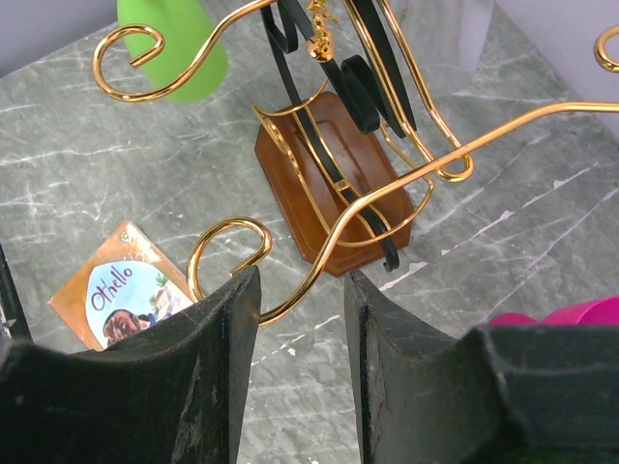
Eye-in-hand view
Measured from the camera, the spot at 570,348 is 1.4 inches away.
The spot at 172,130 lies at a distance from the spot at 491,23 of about 17.2 inches.
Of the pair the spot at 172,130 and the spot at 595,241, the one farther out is the spot at 172,130.
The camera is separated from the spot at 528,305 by 15.9 inches.
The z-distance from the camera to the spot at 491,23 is 19.4 inches.
